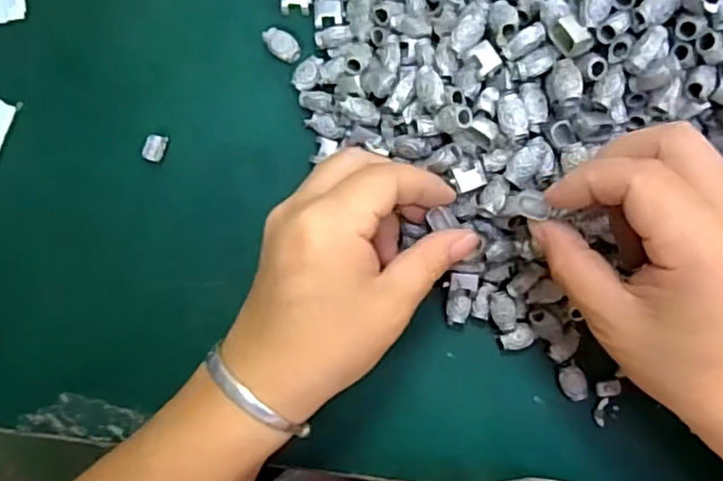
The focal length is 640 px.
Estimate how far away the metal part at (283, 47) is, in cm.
32.6
